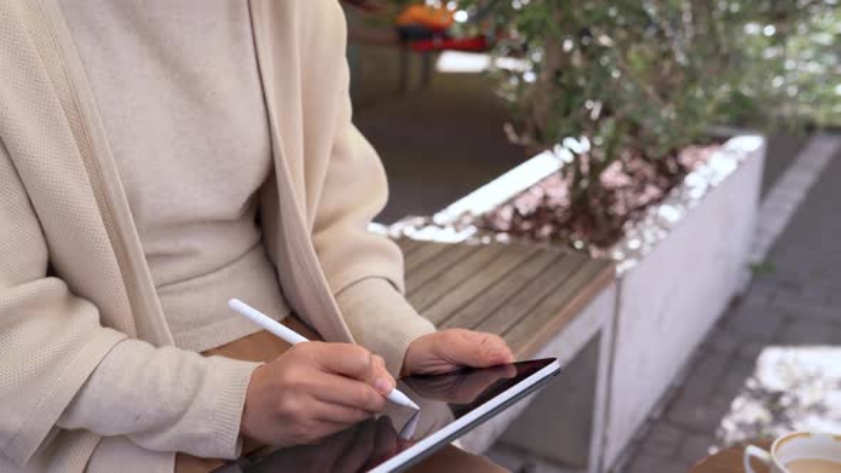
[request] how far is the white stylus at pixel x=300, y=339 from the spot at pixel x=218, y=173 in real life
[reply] around 14.8 centimetres
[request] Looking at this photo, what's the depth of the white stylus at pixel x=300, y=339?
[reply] around 110.6 centimetres
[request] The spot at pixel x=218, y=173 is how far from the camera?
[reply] around 115.5 centimetres
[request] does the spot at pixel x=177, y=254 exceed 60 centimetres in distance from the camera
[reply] yep
